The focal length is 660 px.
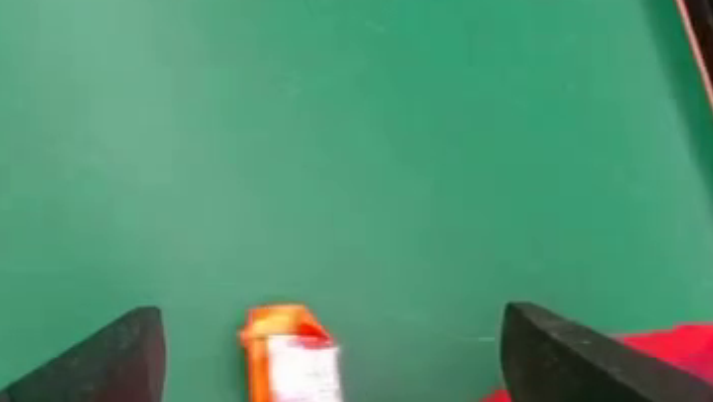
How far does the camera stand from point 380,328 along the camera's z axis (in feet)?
0.805

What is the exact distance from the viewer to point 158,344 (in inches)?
3.79

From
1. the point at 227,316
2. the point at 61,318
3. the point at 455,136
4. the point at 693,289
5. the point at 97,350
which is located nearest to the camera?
the point at 97,350

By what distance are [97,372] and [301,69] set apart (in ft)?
0.625

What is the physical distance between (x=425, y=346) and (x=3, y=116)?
172mm

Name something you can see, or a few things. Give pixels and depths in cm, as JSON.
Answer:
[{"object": "green worktop", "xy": [128, 93], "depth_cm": 22.6}]

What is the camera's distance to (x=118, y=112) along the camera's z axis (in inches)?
8.79

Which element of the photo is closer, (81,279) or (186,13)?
(81,279)

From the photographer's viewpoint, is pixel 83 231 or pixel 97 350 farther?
pixel 83 231

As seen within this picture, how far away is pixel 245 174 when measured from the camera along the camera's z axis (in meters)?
0.236

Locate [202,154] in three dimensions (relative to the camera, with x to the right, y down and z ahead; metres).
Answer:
(-0.055, -0.017, 0.232)

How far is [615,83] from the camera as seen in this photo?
0.304 m

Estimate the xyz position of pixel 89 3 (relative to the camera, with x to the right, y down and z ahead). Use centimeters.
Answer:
(-9.5, -7.1, 22.6)

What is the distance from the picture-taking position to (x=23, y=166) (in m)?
0.209

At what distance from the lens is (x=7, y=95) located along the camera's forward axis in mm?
211

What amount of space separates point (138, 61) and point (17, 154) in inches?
2.10

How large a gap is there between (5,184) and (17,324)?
4.7 cm

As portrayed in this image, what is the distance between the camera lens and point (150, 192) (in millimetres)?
223
